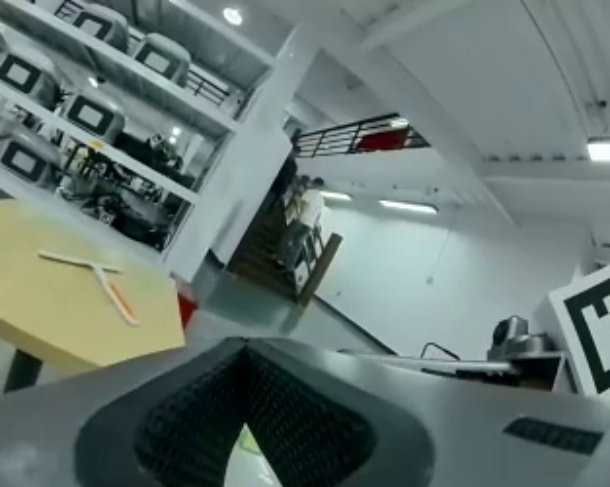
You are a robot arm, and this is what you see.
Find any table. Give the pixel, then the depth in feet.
(0, 285), 1 ft
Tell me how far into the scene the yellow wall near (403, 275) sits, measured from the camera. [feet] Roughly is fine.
not in the image
